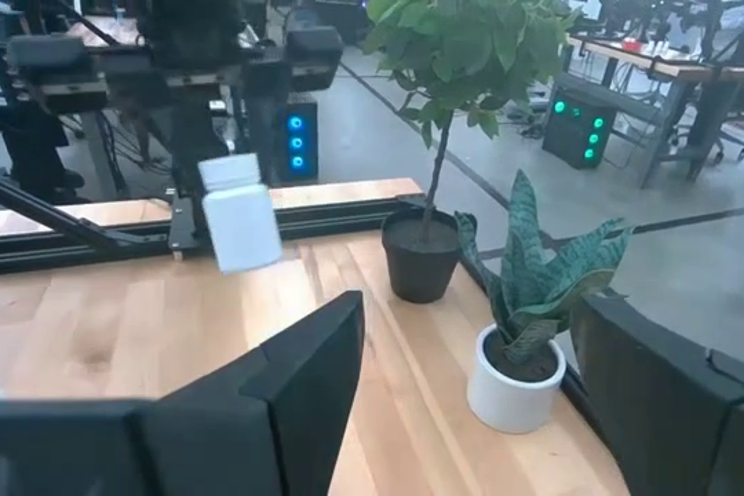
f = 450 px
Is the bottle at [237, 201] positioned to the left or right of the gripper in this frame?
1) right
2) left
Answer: 2)
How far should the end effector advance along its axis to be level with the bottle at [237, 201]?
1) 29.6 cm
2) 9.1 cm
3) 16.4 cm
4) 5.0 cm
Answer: 3)
